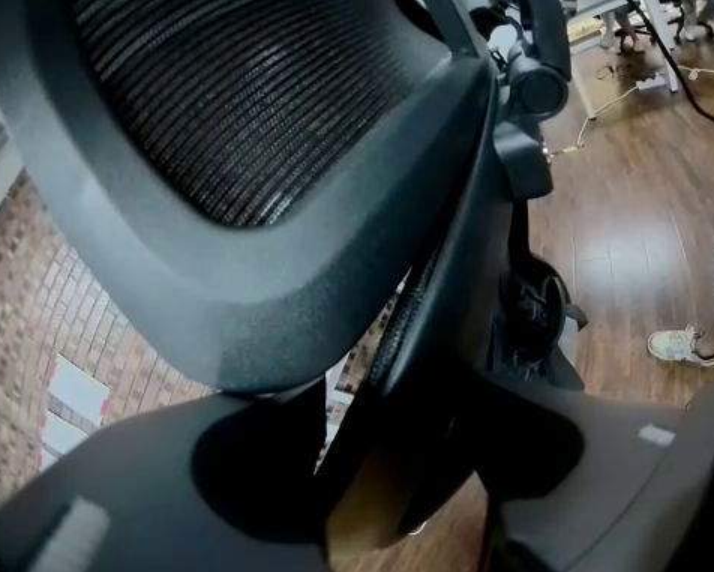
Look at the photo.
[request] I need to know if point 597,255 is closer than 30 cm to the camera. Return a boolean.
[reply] false
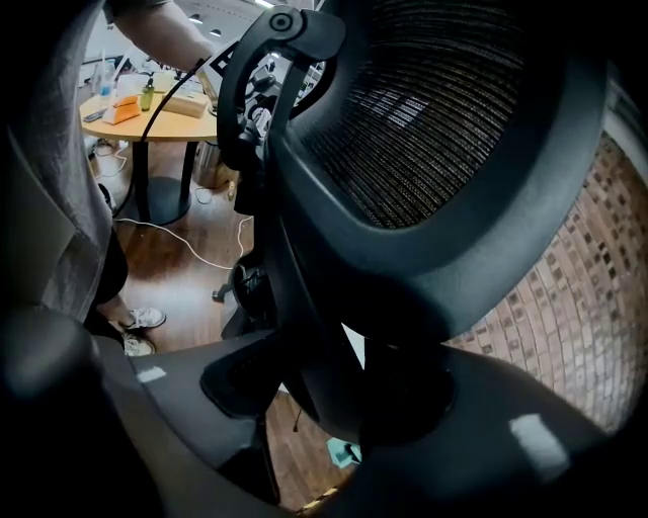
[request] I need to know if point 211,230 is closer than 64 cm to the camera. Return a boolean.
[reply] false
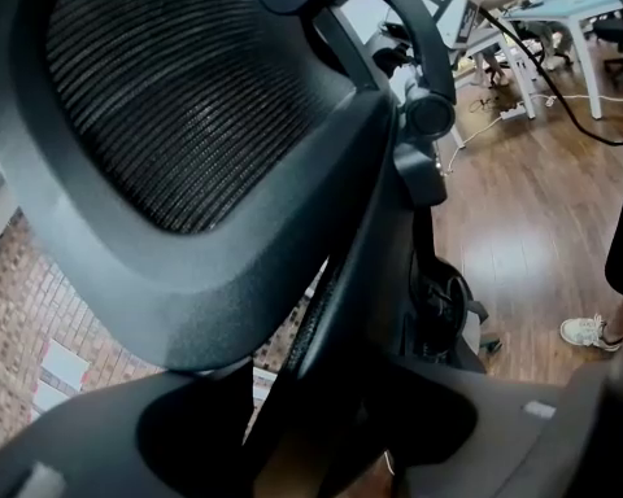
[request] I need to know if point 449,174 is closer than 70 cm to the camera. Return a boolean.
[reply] false
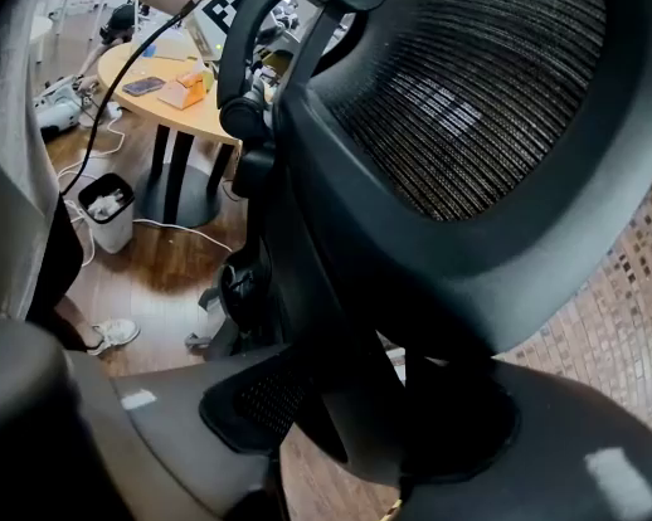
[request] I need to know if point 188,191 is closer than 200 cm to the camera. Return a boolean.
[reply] true
